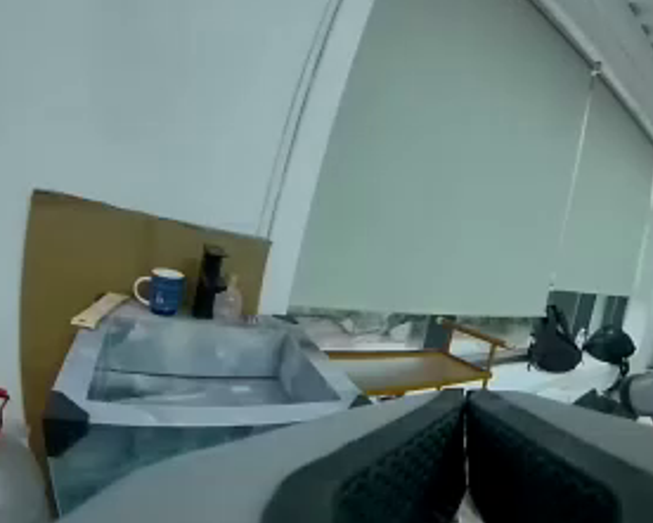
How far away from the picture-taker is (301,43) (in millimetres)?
977

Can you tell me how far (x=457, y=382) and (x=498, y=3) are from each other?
1830mm

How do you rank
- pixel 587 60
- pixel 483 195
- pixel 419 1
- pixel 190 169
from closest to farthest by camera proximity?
1. pixel 190 169
2. pixel 419 1
3. pixel 483 195
4. pixel 587 60

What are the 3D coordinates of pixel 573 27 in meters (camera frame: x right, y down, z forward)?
(1.453, -1.500, 1.571)

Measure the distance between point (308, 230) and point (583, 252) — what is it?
2.08 m

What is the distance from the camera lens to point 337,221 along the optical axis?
4.390 feet

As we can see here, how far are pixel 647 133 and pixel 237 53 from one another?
3.71 metres

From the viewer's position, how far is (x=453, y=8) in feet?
4.33

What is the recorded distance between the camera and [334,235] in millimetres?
1346

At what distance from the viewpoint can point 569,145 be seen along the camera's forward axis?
1844 mm

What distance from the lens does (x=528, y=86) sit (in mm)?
1597

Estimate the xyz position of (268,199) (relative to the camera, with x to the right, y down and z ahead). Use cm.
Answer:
(-16.8, -17.1, 105.0)

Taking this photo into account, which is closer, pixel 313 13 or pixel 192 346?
pixel 192 346

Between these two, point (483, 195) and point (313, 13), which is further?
point (483, 195)

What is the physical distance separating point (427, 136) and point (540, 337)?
160.1cm

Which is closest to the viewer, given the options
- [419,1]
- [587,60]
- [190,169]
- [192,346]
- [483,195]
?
[192,346]

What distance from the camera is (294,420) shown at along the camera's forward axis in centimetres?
56.7

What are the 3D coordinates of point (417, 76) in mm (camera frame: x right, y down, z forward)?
(339, -769, 1335)

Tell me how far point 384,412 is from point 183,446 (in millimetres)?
517

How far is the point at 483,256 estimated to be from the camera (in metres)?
1.69

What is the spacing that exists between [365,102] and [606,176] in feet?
7.18

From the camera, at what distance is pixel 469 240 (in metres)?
1.62

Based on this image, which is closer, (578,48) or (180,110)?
(180,110)
